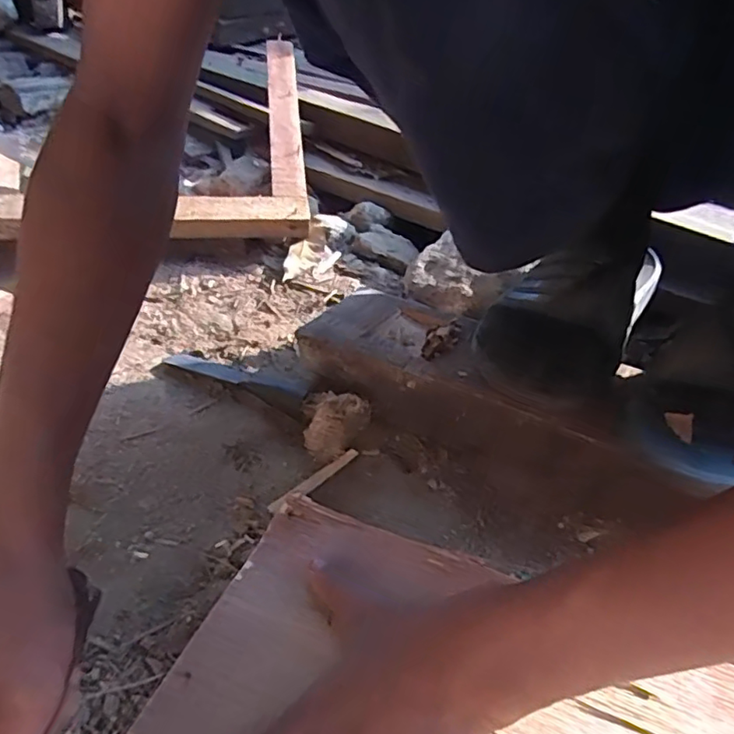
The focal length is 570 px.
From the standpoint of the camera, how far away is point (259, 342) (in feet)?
1.85

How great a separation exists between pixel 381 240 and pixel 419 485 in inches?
14.98

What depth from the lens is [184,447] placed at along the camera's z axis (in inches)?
18.17

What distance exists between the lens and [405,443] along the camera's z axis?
455mm

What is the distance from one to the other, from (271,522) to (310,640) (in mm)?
89

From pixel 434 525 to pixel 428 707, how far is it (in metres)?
0.15

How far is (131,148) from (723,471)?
1.276 ft

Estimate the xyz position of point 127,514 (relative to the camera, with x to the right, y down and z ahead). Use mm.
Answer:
(-170, 105, 406)

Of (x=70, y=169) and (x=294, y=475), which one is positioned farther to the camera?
(x=294, y=475)

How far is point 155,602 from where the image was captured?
14.16 inches

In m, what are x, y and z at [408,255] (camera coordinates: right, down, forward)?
(0.051, -0.138, 0.711)

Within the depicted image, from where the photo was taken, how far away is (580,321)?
414 mm

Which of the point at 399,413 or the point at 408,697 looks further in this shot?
the point at 399,413

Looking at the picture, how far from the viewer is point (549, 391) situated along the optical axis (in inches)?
15.49

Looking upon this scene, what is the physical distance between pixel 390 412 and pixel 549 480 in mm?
134

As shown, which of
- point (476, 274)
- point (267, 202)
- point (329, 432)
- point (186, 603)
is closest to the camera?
point (186, 603)

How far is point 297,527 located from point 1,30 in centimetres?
169.3

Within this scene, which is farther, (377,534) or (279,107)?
(279,107)

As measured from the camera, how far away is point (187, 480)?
436mm

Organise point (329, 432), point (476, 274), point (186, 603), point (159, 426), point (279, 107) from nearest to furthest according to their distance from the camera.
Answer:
1. point (186, 603)
2. point (329, 432)
3. point (159, 426)
4. point (476, 274)
5. point (279, 107)

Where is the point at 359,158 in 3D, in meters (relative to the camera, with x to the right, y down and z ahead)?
(-0.010, -0.298, 0.822)

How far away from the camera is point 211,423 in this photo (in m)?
0.48

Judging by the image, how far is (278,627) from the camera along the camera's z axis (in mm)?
334
